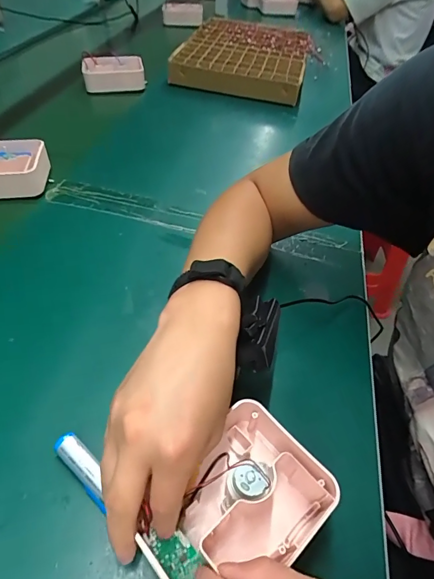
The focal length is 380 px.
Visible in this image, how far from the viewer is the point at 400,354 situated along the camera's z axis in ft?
1.167

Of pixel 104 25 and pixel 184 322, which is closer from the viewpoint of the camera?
pixel 184 322

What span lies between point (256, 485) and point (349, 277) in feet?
0.963

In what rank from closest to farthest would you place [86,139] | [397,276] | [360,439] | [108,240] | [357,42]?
[360,439], [108,240], [86,139], [397,276], [357,42]

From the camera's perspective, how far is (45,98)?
804 millimetres

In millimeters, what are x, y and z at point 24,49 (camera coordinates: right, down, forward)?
(-526, -656, 1040)

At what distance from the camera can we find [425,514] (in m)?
0.362

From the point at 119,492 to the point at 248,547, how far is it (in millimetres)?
117

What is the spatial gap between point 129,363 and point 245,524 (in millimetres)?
189

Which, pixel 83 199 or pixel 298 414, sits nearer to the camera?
pixel 298 414

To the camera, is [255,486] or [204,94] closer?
[255,486]

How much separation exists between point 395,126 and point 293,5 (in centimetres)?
138.6

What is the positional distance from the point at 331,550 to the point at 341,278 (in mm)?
294

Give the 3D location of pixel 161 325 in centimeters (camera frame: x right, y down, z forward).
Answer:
(-4.0, 2.6, 27.4)

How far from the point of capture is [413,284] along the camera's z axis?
1.044ft

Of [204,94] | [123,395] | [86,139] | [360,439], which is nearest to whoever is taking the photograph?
[123,395]

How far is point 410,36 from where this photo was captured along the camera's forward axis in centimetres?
131.8

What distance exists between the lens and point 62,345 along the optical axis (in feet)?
1.282

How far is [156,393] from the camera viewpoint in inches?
9.12

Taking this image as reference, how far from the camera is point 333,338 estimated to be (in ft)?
1.367

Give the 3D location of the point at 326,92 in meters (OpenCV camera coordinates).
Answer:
(0.281, -0.507, 0.977)

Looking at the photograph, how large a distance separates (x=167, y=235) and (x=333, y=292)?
0.222 metres

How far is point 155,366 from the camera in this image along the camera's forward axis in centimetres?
24.6
